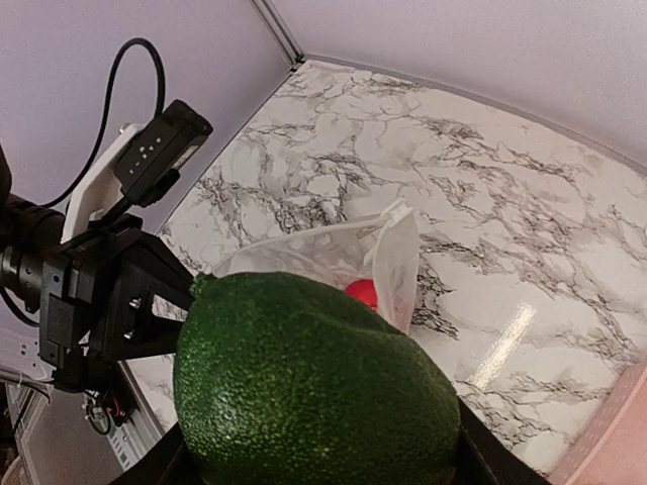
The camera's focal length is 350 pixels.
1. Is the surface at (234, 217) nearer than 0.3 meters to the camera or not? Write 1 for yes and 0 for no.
0
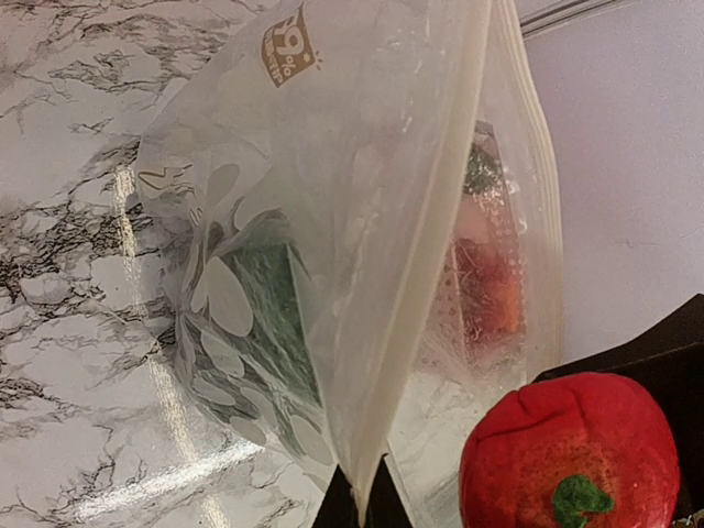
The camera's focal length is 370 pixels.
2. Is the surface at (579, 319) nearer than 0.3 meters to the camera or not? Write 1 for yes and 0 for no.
0
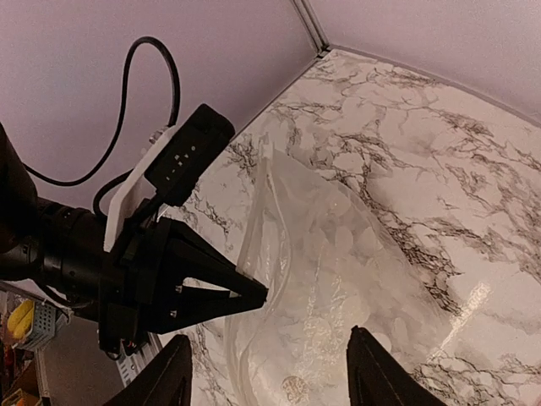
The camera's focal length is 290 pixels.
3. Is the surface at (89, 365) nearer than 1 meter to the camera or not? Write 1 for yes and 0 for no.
1
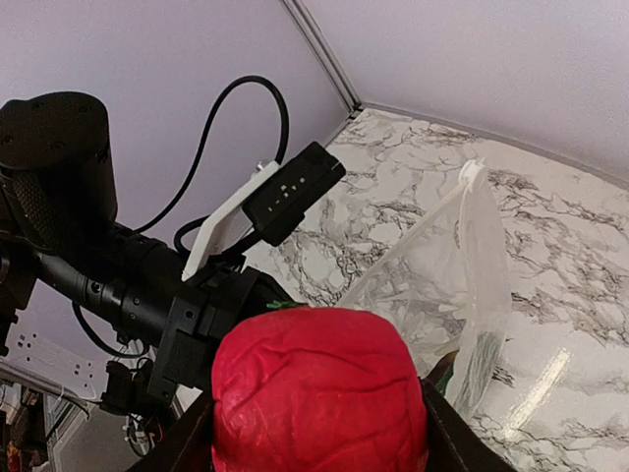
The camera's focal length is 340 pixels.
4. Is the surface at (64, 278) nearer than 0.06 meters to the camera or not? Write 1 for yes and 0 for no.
0
